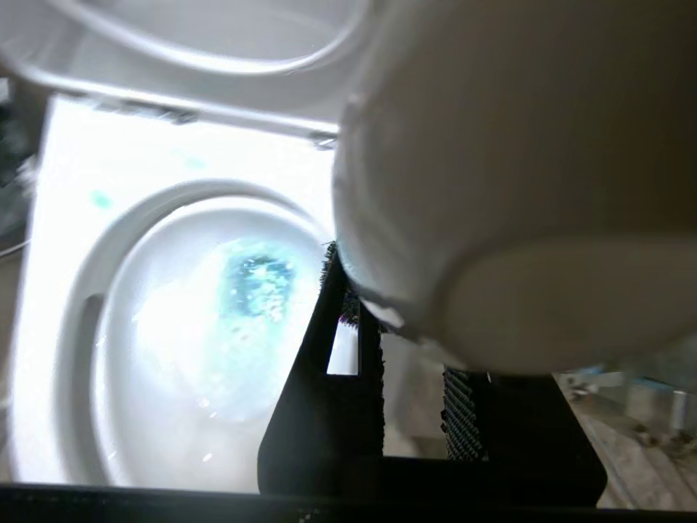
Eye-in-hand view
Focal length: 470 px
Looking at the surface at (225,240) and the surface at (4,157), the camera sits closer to the surface at (225,240).
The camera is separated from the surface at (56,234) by 17.8 in.
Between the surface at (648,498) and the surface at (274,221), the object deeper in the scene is the surface at (648,498).
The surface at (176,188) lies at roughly 17.9 in from the camera.
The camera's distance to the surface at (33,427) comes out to 17.2 in.
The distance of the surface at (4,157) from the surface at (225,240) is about 14.4 in.
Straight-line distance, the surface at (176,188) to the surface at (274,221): 4.4 in.
